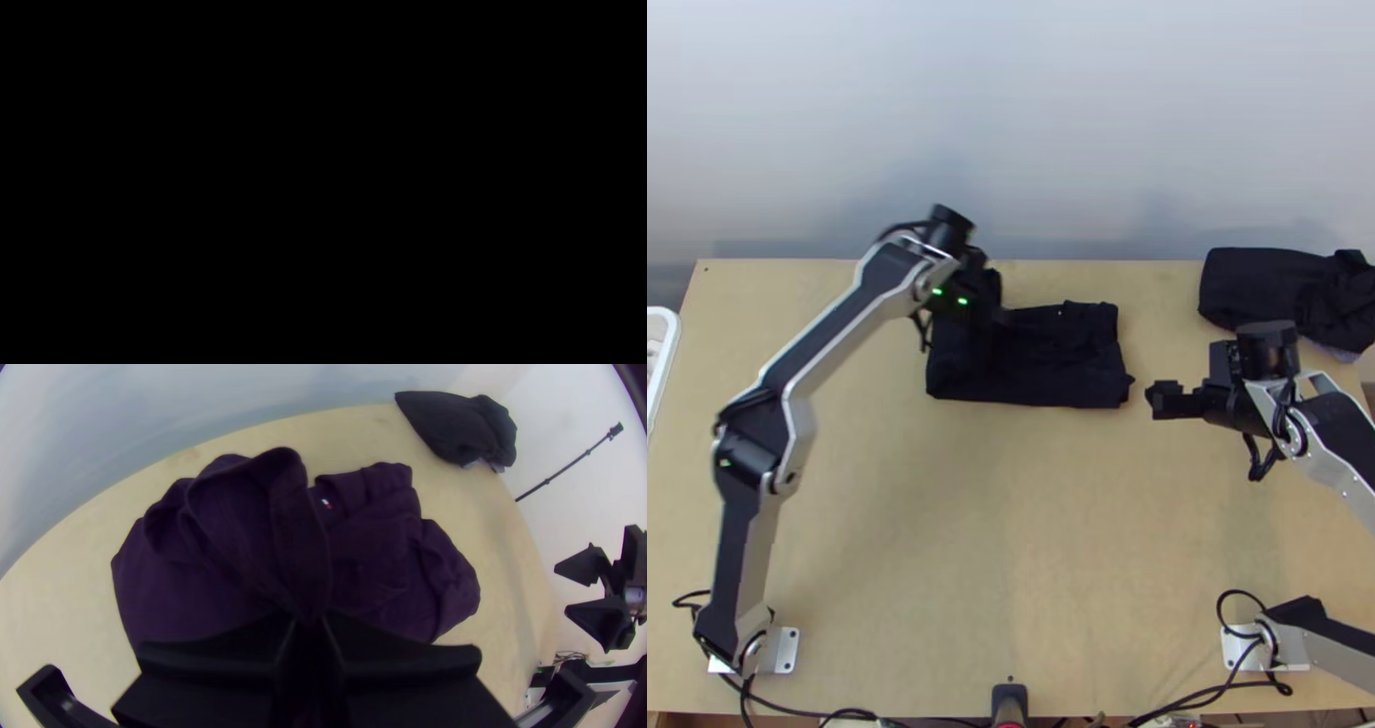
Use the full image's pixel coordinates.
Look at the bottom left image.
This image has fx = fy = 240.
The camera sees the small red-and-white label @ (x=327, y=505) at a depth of 22 centimeters.
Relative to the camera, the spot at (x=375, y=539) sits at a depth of 20 centimeters.
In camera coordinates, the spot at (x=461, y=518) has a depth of 33 centimeters.
